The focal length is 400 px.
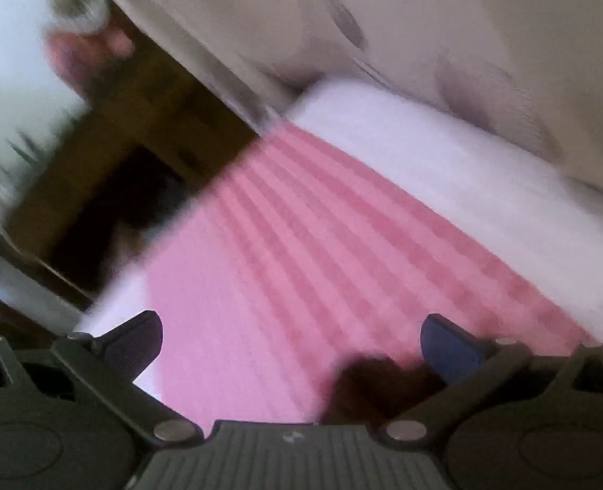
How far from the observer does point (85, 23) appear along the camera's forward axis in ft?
2.530

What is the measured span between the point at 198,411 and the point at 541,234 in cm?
29.8

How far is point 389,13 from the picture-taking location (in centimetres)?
20.1

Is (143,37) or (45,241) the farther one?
(45,241)

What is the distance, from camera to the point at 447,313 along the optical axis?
0.234 meters

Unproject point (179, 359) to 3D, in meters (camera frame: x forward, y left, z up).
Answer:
(0.371, 0.121, -0.115)

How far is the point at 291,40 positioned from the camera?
1.296ft

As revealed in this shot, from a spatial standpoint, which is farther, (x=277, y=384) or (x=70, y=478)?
(x=277, y=384)

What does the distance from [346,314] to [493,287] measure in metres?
0.107

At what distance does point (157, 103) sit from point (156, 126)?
6.3 cm

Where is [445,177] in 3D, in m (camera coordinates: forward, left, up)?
(0.293, -0.113, 0.052)

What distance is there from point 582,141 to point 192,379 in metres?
0.349

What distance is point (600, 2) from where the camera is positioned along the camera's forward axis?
0.074 metres

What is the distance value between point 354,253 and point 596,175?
195 mm

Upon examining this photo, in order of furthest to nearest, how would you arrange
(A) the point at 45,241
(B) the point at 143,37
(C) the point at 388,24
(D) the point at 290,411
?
(A) the point at 45,241 → (B) the point at 143,37 → (D) the point at 290,411 → (C) the point at 388,24

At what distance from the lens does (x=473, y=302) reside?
0.743ft

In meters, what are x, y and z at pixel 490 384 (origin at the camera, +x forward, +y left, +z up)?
(0.070, -0.038, -0.028)

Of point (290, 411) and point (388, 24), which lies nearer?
point (388, 24)

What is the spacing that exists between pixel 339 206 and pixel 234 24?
0.853ft

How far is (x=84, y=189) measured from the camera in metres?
0.987

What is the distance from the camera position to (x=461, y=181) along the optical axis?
28.1cm

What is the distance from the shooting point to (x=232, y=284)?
389 millimetres

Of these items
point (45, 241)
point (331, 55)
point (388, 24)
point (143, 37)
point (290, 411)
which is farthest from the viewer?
point (45, 241)
